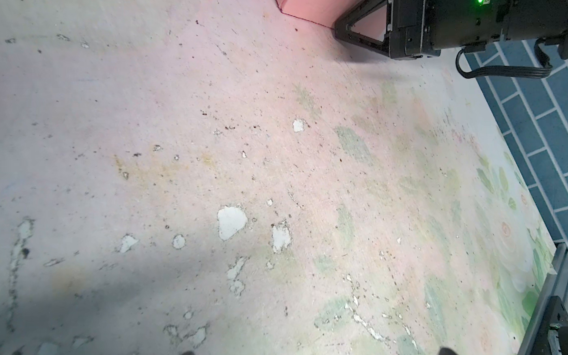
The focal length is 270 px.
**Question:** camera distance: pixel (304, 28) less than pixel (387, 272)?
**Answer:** No.

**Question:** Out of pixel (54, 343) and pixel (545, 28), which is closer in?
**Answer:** pixel (54, 343)

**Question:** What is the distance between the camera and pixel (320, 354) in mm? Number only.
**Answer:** 169

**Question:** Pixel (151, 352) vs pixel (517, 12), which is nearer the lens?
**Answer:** pixel (151, 352)

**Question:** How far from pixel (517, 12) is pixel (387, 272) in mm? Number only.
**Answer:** 215

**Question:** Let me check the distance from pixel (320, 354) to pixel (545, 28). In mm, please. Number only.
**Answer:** 276

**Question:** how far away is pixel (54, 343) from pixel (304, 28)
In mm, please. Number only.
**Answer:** 295

